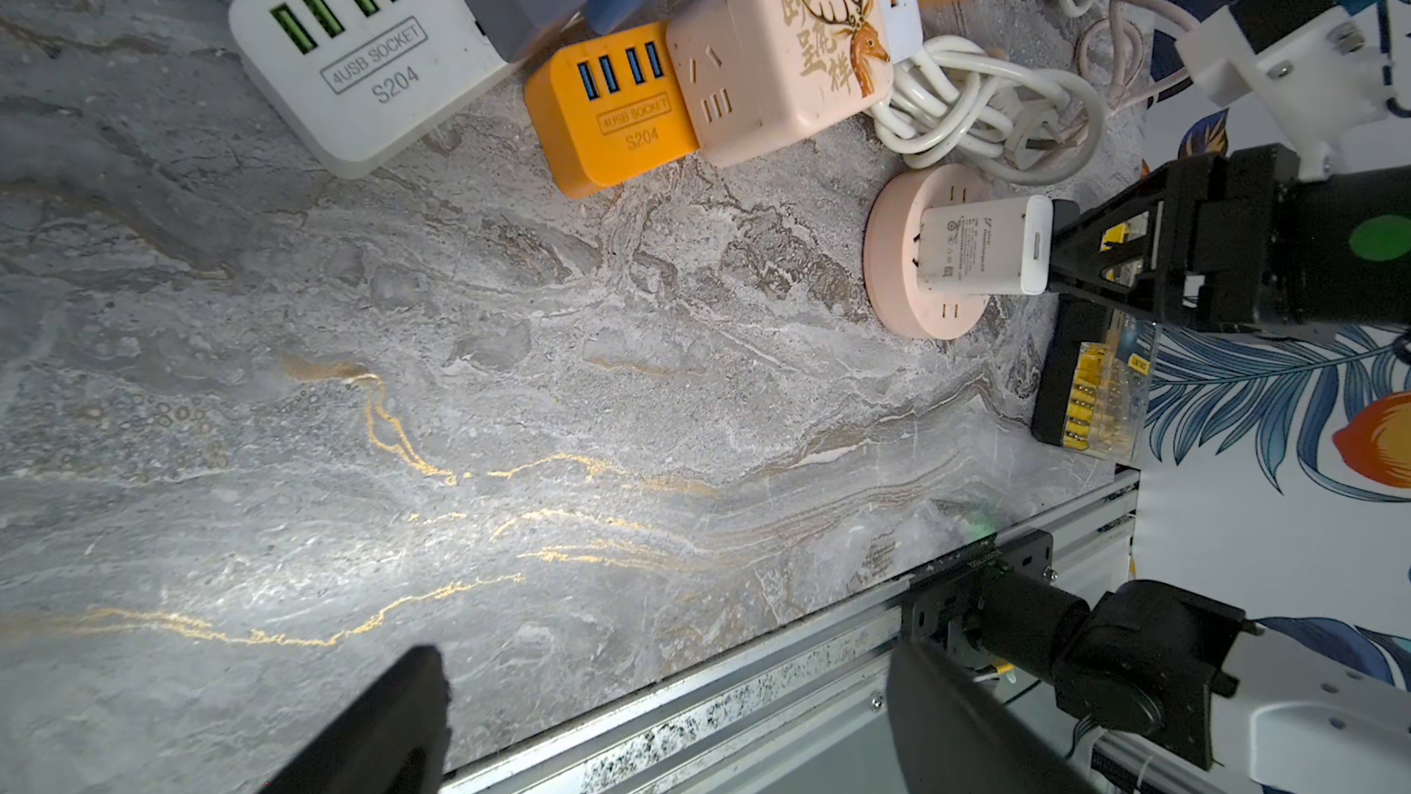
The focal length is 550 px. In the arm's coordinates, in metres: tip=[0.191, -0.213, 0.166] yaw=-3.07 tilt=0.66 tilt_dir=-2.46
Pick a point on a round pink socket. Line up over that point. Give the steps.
Round pink socket: at (940, 315)
Where the gripper would land: (472, 466)
Gap right in the image: about 0.276 m
Gap up in the image: about 0.056 m
Image right, in the arm's axes = (cos(yaw), sin(yaw)) = (cos(-3.07), sin(-3.07)) = (-0.997, -0.072)
Image up, in the arm's axes = (-sin(yaw), cos(yaw)) = (0.072, -0.997)
Move = gap right * image right + gap up * image up = 0.276 * (-0.997, -0.072) + 0.056 * (0.072, -0.997) = (-0.271, -0.076) m
Target = tip + move = (0.191, -0.213) + (-0.271, -0.076) = (-0.080, -0.289) m
Distance to move = sqrt((-0.271)^2 + (-0.076)^2) = 0.281 m
Lined up to begin with (within 0.02 m)? 0.281 >= 0.02, so no
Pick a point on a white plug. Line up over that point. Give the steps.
White plug: at (985, 246)
Where the gripper would land: (472, 466)
Gap right in the image: about 0.256 m
Gap up in the image: about 0.092 m
Image right, in the arm's axes = (cos(yaw), sin(yaw)) = (cos(-3.07), sin(-3.07)) = (-0.997, -0.072)
Image up, in the arm's axes = (-sin(yaw), cos(yaw)) = (0.072, -0.997)
Move = gap right * image right + gap up * image up = 0.256 * (-0.997, -0.072) + 0.092 * (0.072, -0.997) = (-0.249, -0.110) m
Target = tip + move = (0.191, -0.213) + (-0.249, -0.110) = (-0.058, -0.323) m
Distance to move = sqrt((-0.249)^2 + (-0.110)^2) = 0.272 m
Lined up to begin with (within 0.02 m)? 0.272 >= 0.02, so no
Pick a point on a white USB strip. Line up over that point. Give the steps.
White USB strip: at (362, 71)
Where the gripper would land: (472, 466)
Gap right in the image: about -0.035 m
Gap up in the image: about 0.129 m
Image right, in the arm's axes = (cos(yaw), sin(yaw)) = (cos(-3.07), sin(-3.07)) = (-0.997, -0.072)
Image up, in the arm's axes = (-sin(yaw), cos(yaw)) = (0.072, -0.997)
Move = gap right * image right + gap up * image up = -0.035 * (-0.997, -0.072) + 0.129 * (0.072, -0.997) = (0.044, -0.126) m
Target = tip + move = (0.191, -0.213) + (0.044, -0.126) = (0.235, -0.339) m
Distance to move = sqrt(0.044^2 + (-0.126)^2) = 0.133 m
Lined up to begin with (within 0.02 m)? 0.133 >= 0.02, so no
